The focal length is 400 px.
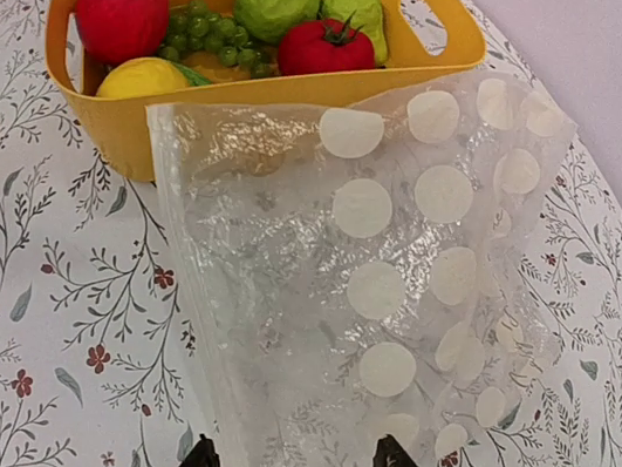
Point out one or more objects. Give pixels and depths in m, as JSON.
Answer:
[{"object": "yellow fruit", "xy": [142, 79], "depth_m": 0.230}]

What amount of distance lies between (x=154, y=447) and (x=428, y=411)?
0.195 m

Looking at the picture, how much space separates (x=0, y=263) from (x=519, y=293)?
432 millimetres

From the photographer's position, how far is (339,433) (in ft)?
0.818

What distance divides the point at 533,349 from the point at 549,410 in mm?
59

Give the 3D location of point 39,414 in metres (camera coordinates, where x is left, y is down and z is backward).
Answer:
(0.184, 0.122, -0.208)

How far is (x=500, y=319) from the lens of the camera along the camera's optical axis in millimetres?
309

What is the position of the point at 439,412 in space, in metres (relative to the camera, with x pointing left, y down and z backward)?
(-0.098, 0.133, -0.269)

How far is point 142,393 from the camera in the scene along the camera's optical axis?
0.232 m

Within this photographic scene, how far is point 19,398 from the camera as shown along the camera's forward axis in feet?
0.681

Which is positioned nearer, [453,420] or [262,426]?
[262,426]

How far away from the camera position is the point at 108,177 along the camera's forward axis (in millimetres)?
283

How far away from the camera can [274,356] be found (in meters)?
0.250

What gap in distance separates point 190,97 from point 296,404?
0.200 meters

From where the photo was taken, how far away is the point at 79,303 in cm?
24.4

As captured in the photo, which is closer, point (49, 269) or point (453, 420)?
point (49, 269)

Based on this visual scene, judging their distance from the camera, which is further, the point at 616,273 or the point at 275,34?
the point at 616,273

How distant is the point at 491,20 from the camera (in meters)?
0.501
